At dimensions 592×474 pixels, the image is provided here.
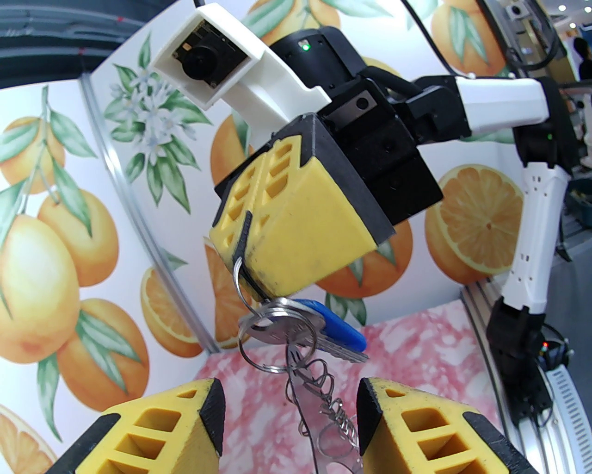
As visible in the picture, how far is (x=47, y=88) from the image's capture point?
54.8cm

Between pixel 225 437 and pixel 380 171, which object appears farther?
pixel 225 437

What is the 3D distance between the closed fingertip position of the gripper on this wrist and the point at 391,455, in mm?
46

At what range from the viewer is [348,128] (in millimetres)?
139

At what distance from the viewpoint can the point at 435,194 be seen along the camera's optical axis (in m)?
0.13

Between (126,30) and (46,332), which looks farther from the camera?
(126,30)

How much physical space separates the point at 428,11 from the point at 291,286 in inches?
26.51

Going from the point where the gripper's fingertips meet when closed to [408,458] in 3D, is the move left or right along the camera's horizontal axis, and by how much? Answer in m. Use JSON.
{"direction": "right", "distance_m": 0.030}

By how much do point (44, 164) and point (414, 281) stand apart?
3.026 ft

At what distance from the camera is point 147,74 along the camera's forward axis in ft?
2.12

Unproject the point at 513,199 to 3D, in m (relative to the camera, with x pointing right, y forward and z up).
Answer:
(0.499, 0.552, 0.087)

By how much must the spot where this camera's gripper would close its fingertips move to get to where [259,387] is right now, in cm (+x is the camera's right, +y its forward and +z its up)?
(-6.1, 55.0, -28.9)

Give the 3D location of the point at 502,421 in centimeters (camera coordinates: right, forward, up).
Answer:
(31.0, 30.2, -26.7)

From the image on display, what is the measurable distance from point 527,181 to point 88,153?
928 millimetres

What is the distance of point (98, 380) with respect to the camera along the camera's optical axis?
529mm

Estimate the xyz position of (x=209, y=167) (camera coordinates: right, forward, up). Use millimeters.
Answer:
(-186, 703, 164)

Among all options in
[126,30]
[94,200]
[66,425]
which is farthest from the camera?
[126,30]

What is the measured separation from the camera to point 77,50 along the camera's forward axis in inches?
70.29

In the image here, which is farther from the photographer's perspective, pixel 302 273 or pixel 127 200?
pixel 127 200

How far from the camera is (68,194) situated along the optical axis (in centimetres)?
59.8

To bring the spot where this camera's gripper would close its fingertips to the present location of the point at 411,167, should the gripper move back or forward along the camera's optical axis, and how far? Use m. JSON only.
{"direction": "forward", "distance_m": 0.037}

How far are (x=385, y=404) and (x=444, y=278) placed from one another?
680 millimetres

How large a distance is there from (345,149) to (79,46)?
9.456 feet

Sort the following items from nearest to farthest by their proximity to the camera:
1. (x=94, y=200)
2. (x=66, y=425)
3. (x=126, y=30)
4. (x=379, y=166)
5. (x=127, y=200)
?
(x=379, y=166), (x=66, y=425), (x=94, y=200), (x=127, y=200), (x=126, y=30)

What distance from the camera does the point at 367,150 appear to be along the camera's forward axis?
0.14m

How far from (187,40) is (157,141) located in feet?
2.20

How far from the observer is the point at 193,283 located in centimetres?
83.8
